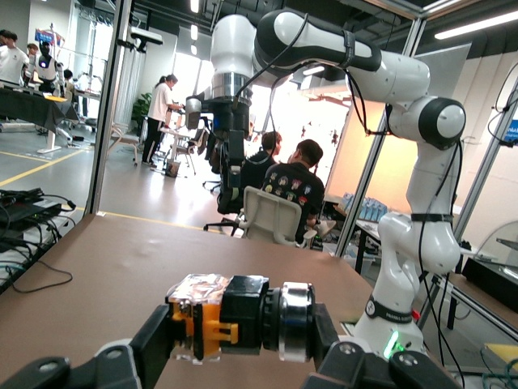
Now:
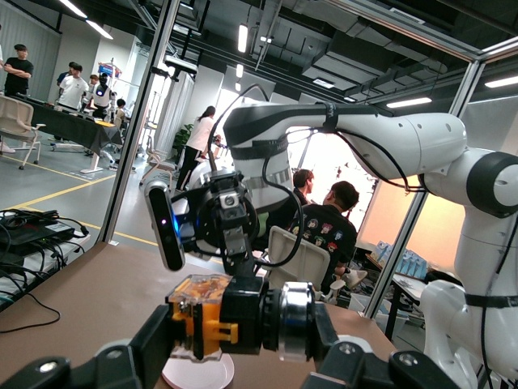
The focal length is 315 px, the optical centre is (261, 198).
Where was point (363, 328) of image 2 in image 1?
[334, 267]
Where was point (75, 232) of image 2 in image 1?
[63, 207]
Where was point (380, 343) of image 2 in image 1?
[349, 274]
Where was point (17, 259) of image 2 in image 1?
[17, 234]
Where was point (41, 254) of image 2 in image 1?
[37, 228]
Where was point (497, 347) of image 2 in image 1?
[431, 253]
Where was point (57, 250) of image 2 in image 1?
[51, 224]
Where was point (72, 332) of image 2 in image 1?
[87, 288]
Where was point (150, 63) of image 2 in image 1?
[114, 34]
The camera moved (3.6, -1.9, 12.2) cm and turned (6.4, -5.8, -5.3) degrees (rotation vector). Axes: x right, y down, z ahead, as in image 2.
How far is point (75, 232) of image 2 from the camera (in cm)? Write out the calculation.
In image 1: (63, 207)
Lens distortion: small
Without the rotation = (63, 207) rotated by (-6.4, 5.8, 5.3) degrees = (102, 225)
Shift in x = 102 − 75 = 27 px
Pixels from centre = 102 − 261 = -159 px
Depth = (focal length × move right − pixels from centre × move ahead) ÷ shift = (315 × 3.6 − (-159) × 12.2) ÷ 27 = (1134 − (-1939.8)) ÷ 27 = 3073.8 ÷ 27 = 113.8 cm
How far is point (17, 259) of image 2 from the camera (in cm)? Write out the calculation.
In image 1: (17, 234)
Lens distortion: small
Without the rotation = (17, 234) rotated by (-6.4, 5.8, 5.3) degrees = (58, 246)
Shift in x = 58 − 17 = 41 px
Pixels from centre = 58 − 261 = -203 px
Depth = (focal length × move right − pixels from centre × move ahead) ÷ shift = (315 × 3.6 − (-203) × 12.2) ÷ 41 = (1134 − (-2476.6)) ÷ 41 = 3610.6 ÷ 41 = 88.1 cm
